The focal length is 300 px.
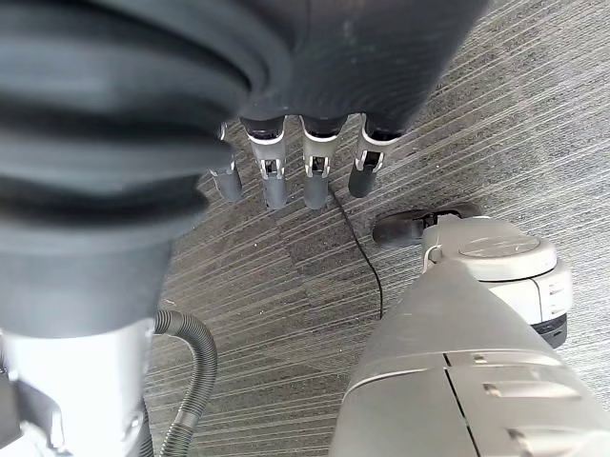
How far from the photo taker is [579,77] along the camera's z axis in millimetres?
462

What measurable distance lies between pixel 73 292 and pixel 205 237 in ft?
2.408

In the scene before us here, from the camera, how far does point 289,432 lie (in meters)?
0.812

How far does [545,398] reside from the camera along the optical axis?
0.125m

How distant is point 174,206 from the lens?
63mm

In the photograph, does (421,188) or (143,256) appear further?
(421,188)

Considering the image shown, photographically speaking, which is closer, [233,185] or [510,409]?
[510,409]

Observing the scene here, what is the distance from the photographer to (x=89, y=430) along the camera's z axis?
0.265 feet

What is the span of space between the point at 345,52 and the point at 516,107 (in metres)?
0.588

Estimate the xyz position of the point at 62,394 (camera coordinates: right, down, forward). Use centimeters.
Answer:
(-5.0, 3.3, 6.6)

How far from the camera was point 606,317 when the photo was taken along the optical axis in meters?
0.518

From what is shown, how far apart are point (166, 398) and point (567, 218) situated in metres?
1.095

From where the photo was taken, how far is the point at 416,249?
1.963 feet

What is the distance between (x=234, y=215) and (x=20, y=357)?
0.675m

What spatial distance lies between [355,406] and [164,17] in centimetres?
16.6

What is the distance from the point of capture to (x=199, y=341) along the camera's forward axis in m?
0.568

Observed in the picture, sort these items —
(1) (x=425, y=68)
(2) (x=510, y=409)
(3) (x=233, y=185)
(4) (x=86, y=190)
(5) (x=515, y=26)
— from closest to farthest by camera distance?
(4) (x=86, y=190)
(1) (x=425, y=68)
(2) (x=510, y=409)
(3) (x=233, y=185)
(5) (x=515, y=26)

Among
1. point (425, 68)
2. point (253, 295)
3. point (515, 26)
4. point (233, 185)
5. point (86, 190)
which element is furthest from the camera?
point (253, 295)

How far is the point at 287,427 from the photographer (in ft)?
2.660

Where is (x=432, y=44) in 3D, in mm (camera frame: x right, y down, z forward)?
(33, -47, 71)

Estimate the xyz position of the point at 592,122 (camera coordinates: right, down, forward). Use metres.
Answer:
(0.477, -0.192, 0.469)

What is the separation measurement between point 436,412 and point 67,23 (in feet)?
0.531

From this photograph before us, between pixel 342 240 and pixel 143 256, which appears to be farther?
pixel 342 240
